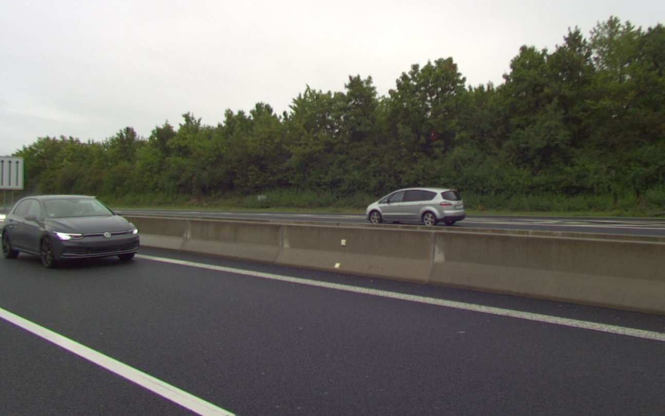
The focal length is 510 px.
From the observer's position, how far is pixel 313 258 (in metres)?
9.69

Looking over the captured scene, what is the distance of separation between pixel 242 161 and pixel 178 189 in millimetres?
11402

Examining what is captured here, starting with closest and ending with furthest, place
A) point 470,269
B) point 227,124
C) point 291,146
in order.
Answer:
1. point 470,269
2. point 291,146
3. point 227,124

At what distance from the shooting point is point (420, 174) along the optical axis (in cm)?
4026

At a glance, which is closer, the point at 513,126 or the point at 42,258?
the point at 42,258

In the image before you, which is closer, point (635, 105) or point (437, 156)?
point (635, 105)

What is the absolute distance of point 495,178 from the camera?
36.7 meters

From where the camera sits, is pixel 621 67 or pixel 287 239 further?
pixel 621 67

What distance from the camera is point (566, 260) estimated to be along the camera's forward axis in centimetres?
667

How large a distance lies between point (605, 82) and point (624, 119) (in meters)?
4.78

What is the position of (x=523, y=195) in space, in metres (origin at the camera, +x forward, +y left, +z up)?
(35.78, -13.40, 0.86)

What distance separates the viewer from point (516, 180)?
35.9m

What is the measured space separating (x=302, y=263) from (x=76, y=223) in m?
5.16

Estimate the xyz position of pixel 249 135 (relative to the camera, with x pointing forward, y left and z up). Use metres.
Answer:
(57.35, 9.33, 7.89)

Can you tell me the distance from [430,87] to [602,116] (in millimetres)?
13531

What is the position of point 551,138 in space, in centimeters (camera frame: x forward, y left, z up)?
(3397, -1466, 454)

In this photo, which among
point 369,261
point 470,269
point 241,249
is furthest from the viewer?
point 241,249

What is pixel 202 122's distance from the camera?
6516cm

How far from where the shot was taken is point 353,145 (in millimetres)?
45909

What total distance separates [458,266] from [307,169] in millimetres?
41393

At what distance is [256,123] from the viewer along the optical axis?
58.7 m

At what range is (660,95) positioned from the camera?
106 feet

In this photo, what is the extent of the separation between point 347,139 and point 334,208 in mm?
6592
